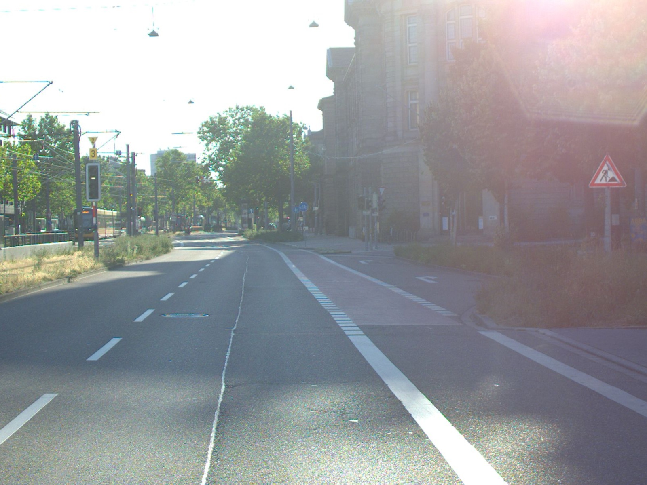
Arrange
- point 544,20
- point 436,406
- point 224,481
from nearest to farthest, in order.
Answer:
point 224,481 < point 436,406 < point 544,20

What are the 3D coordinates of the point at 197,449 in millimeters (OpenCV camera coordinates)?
(-850, 1384, 9319)

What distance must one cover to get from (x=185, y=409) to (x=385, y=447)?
262 cm

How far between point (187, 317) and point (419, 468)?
13.2 meters

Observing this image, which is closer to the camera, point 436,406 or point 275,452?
point 275,452

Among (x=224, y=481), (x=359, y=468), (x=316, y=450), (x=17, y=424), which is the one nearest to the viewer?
(x=224, y=481)

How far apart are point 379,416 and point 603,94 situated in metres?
22.7

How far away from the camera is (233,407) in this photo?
11.4m

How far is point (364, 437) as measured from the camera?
9.84 m

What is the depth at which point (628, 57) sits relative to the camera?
32.2m

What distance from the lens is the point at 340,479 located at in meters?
8.26

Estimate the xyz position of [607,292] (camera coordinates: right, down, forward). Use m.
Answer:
(4.38, 0.77, 21.42)

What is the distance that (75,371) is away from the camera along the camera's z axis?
46.4ft

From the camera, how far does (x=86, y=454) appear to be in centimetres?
920

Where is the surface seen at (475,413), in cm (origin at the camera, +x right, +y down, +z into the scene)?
(123, 137, 1119)

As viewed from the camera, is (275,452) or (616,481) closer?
(616,481)

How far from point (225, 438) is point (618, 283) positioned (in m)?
12.8

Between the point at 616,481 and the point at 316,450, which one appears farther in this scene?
the point at 316,450

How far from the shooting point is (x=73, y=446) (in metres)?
9.37

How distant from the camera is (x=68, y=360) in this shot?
15.2 meters

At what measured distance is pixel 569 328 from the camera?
18948 mm

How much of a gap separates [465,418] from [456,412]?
317mm

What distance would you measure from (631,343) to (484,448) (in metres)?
7.65
